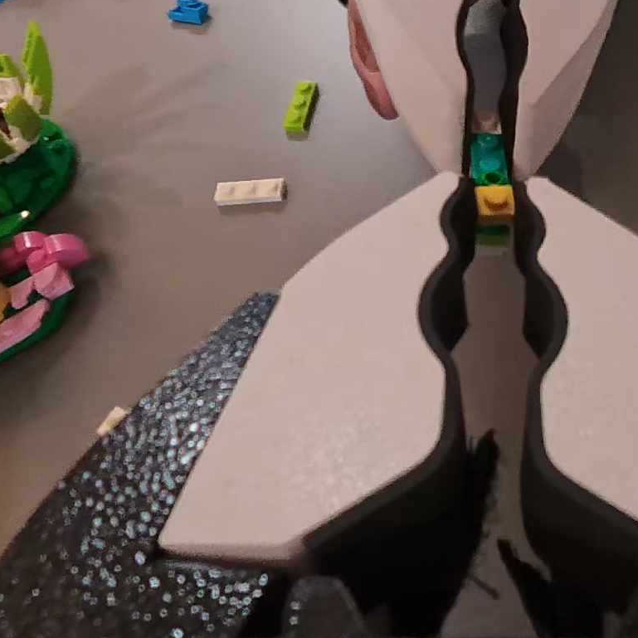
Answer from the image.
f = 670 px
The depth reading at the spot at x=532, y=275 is 95mm.
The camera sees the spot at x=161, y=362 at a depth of 229mm.
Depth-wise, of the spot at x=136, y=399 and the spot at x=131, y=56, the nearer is the spot at x=136, y=399.
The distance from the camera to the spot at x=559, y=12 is 141mm.
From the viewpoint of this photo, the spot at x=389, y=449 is 75mm away.
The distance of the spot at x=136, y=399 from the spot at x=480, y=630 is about 120mm.
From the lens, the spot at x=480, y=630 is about 165mm away.
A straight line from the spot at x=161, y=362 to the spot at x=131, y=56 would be 152mm long.
